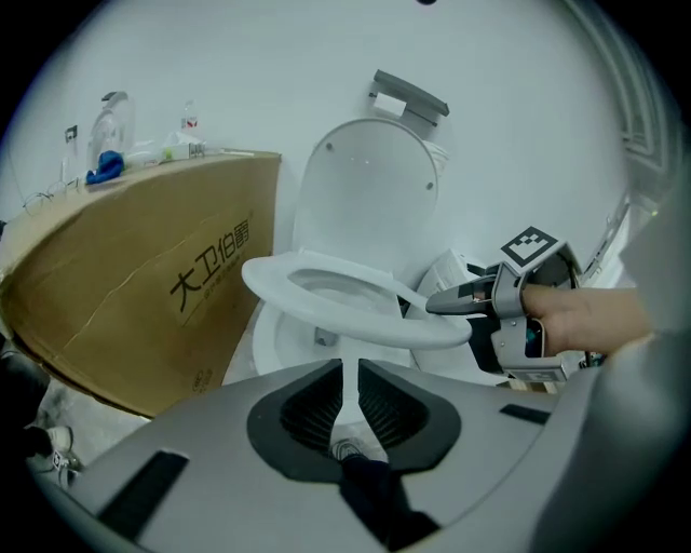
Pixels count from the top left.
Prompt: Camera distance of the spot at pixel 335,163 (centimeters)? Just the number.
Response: 35.1

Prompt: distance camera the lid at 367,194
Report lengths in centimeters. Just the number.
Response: 39.3

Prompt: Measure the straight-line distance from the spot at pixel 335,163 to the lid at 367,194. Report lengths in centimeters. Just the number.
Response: 11.3

